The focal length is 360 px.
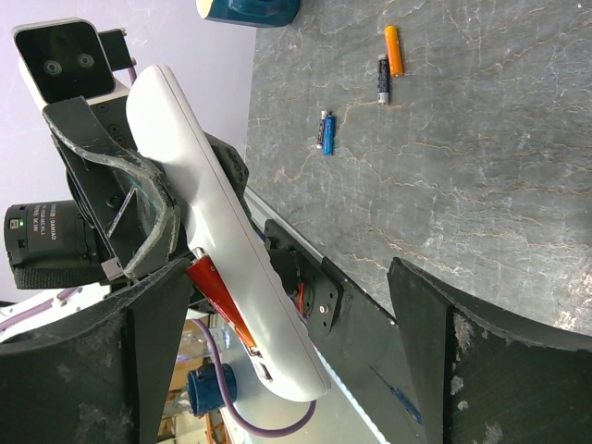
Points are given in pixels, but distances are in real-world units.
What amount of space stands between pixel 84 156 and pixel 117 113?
0.177 ft

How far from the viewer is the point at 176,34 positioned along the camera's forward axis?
564mm

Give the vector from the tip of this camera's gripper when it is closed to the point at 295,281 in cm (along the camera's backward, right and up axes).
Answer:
(-30.5, 0.4, -5.6)

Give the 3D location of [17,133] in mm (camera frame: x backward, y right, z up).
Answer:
(-528, -409, 131)

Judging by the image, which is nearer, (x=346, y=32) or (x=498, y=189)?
(x=498, y=189)

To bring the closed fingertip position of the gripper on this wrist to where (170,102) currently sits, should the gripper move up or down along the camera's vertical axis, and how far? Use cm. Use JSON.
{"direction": "up", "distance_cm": 6.1}

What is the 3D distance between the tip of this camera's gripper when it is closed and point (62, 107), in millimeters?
145

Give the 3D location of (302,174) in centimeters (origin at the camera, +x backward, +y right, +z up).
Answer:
(-46.7, 1.1, 6.2)

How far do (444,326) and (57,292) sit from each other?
0.370 metres

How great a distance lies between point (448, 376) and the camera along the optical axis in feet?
0.312

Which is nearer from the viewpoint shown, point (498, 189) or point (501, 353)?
point (501, 353)

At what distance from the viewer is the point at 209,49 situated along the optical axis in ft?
1.947

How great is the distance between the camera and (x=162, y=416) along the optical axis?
0.116 meters

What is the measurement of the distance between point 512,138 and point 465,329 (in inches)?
7.57

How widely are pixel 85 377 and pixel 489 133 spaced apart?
0.261 metres

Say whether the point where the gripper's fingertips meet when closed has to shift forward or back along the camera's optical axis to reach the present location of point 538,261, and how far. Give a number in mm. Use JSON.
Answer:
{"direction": "forward", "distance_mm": 71}

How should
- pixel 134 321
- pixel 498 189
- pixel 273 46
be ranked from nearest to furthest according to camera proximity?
1. pixel 134 321
2. pixel 498 189
3. pixel 273 46

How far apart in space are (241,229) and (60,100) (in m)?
0.161

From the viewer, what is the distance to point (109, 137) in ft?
0.565

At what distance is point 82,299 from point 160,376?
26.9 centimetres

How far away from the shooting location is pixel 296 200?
0.487m

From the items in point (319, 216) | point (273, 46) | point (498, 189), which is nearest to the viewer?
point (498, 189)

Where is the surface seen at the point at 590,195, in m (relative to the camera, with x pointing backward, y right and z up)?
(-0.195, 0.162, 0.015)

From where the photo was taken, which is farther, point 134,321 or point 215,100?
point 215,100

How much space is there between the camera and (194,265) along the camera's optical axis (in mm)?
138

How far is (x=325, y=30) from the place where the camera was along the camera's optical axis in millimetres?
403

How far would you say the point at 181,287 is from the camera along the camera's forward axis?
136mm
